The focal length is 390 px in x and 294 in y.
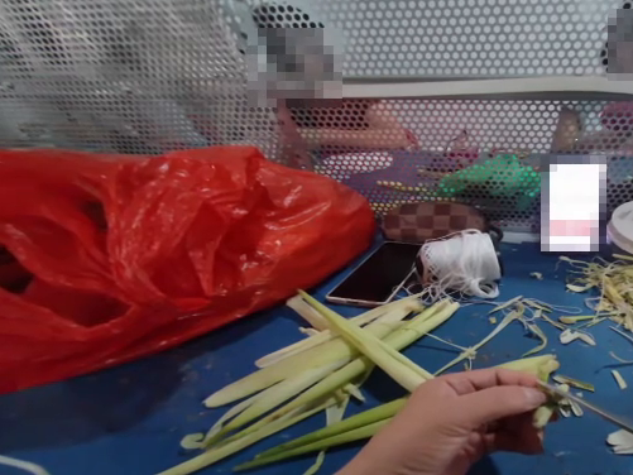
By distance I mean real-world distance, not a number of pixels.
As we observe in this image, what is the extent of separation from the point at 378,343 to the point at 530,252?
0.30 m

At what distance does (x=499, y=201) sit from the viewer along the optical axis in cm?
56.2

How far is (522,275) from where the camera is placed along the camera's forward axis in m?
0.44

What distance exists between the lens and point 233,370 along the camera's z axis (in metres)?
0.42

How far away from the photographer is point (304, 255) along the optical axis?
0.48m

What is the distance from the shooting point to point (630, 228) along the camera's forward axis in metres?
0.38

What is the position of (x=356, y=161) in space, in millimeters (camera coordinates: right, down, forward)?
(97, -237, 1020)

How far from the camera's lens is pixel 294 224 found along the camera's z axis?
476 mm

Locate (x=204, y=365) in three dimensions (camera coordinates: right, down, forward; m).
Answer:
(-0.103, 0.166, 0.437)

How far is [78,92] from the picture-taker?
67.55 inches

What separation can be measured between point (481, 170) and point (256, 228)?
0.36 m

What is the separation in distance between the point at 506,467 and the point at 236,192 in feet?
1.18

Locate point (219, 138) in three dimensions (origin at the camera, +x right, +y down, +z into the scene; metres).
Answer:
(-0.258, -0.397, 1.558)

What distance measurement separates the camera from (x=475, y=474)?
224 mm

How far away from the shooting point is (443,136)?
1.06 metres

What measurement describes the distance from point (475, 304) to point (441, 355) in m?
0.10
